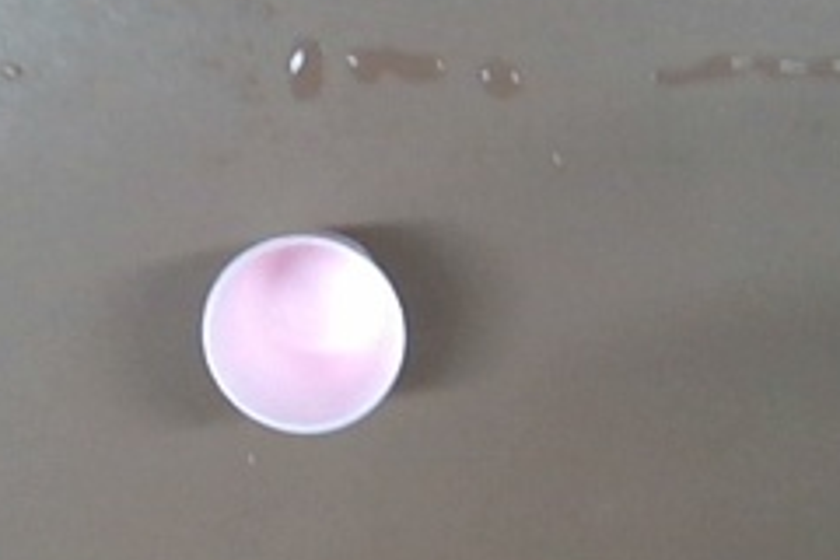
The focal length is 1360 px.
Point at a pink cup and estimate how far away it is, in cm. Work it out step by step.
Position in the image: (299, 316)
Opposite edges: (204, 334), (404, 334)
Apparent size = 404 - 204 = 200 px
Actual size: about 8.3 cm
Distance from the camera = focal length * actual size / apparent size = 1360 * 8.3 / 200 = 56.4 cm
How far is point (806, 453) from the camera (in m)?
0.611
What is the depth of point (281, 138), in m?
0.587
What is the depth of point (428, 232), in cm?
59.4
